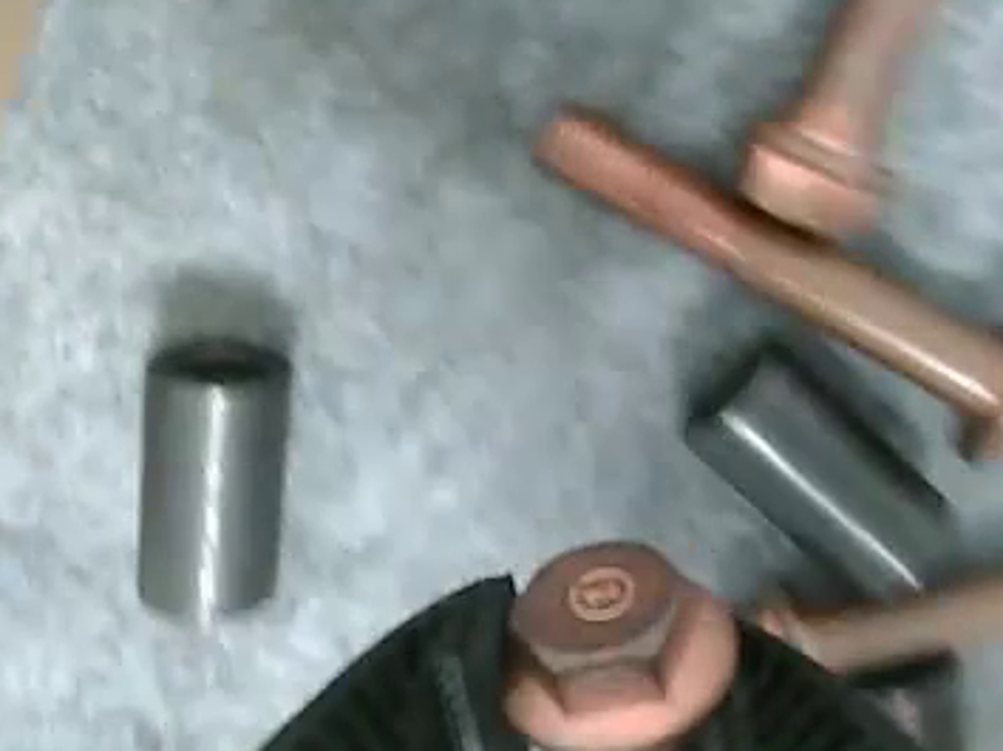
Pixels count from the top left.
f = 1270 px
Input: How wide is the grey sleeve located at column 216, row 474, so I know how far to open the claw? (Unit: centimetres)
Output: 1.7 cm
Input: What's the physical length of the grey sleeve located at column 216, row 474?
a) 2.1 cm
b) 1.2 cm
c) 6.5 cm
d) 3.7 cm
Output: d) 3.7 cm
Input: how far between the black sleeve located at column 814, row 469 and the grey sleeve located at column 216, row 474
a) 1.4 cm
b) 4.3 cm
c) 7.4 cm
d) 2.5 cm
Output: c) 7.4 cm
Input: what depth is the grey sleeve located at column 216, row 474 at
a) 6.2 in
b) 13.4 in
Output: a) 6.2 in
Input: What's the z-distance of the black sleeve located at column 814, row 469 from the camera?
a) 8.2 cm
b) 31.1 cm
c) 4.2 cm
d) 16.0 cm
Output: d) 16.0 cm
